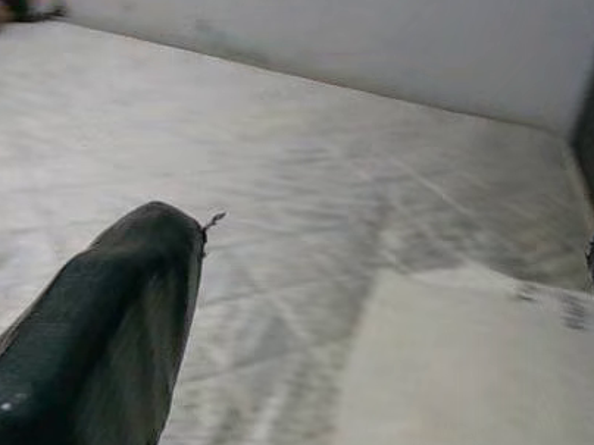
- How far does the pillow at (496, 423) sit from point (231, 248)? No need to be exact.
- My estimate is 45 cm.
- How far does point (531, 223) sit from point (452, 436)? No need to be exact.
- My estimate is 60 cm.
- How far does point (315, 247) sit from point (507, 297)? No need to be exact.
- My estimate is 31 cm.
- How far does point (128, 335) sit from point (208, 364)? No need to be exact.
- My estimate is 54 cm.
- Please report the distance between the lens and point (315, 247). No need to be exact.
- I'd say 78 cm.
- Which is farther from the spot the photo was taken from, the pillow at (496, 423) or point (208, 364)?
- It's point (208, 364).
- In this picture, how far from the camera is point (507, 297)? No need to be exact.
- 51 cm, roughly.
